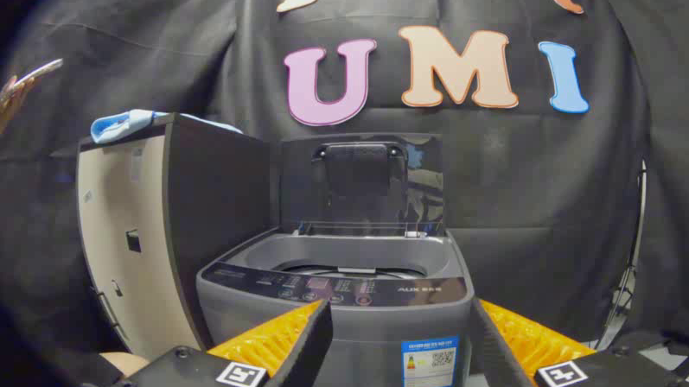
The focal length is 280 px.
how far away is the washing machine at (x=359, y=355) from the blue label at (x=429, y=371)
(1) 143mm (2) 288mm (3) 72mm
(3) 72mm
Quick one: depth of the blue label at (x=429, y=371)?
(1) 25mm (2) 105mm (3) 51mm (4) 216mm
(4) 216mm
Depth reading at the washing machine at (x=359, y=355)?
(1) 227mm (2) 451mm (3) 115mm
(1) 227mm
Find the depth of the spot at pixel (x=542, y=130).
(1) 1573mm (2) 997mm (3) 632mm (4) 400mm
(3) 632mm
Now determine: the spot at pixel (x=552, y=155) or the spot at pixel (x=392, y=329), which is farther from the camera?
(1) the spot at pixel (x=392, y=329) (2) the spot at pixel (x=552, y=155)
(2) the spot at pixel (x=552, y=155)
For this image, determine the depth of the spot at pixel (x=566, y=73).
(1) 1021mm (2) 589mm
(2) 589mm
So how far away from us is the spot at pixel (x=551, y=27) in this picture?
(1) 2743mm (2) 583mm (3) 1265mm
(2) 583mm
